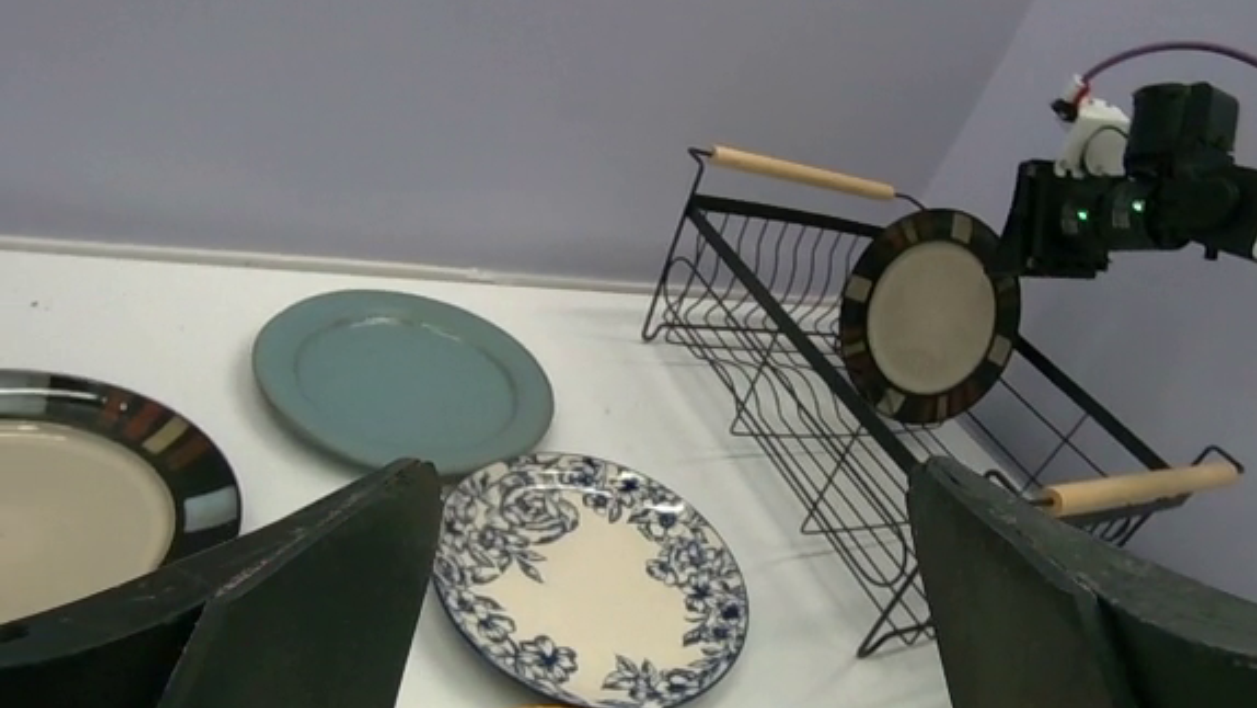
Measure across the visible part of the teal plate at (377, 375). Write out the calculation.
True size ≈ 21.5 cm
Edge pixels: (254, 365), (552, 398)
Size in pixels = √((552 − 254)² + (398 − 365)²) = 300 px
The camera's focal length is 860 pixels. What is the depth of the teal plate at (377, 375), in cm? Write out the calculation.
Distance from the camera = focal length × true size ÷ size in pixels = 860 × 21.5 ÷ 300 = 61.6 cm
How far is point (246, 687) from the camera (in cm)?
8.9
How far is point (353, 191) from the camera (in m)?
0.749
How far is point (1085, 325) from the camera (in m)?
0.933
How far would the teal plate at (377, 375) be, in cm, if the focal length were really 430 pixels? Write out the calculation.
Distance from the camera = focal length × true size ÷ size in pixels = 430 × 21.5 ÷ 300 = 30.8 cm
